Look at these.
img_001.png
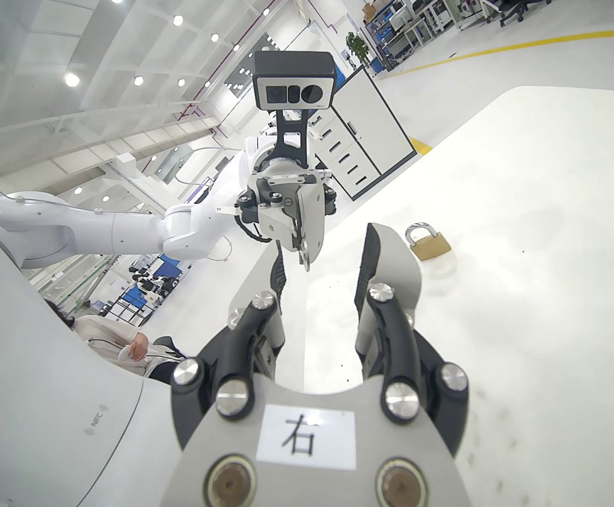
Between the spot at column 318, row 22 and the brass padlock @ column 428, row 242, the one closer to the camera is the brass padlock @ column 428, row 242.
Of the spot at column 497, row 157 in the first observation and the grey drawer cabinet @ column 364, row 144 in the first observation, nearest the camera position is the spot at column 497, row 157 in the first observation.
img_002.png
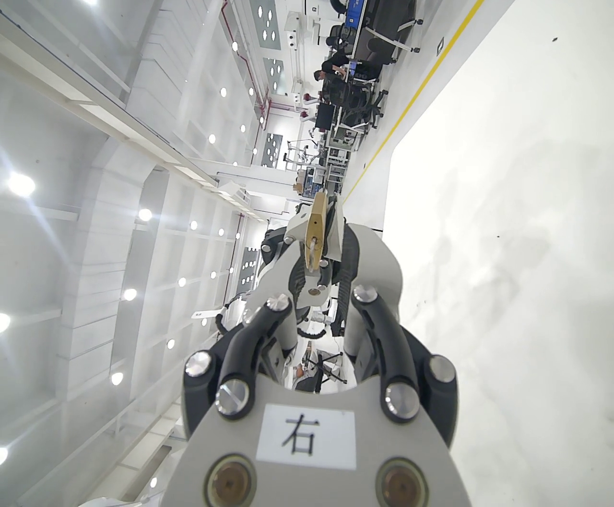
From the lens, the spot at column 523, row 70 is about 0.20 metres away.
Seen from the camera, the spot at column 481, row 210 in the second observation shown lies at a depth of 0.24 metres.
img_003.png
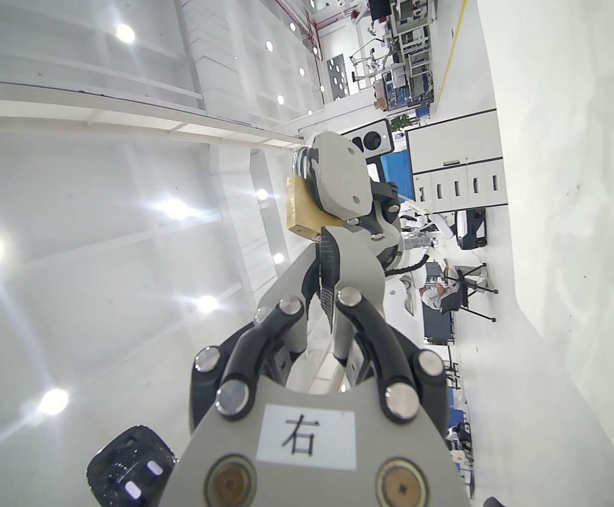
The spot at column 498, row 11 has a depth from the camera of 0.30 metres.
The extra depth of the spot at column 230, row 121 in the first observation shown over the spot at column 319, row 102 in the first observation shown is 5.47 metres.
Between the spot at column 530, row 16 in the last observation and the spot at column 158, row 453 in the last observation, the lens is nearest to the spot at column 530, row 16 in the last observation.
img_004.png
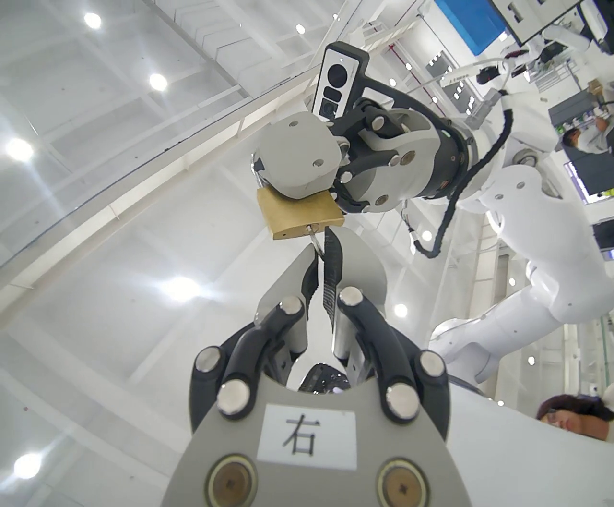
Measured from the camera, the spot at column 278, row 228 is 0.12 metres away.
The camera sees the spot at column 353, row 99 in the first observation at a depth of 1.76 metres.
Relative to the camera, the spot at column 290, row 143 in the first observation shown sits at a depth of 0.26 metres.
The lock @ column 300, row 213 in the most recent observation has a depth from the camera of 0.12 metres.
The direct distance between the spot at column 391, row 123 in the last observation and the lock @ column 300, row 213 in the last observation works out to 0.07 metres.
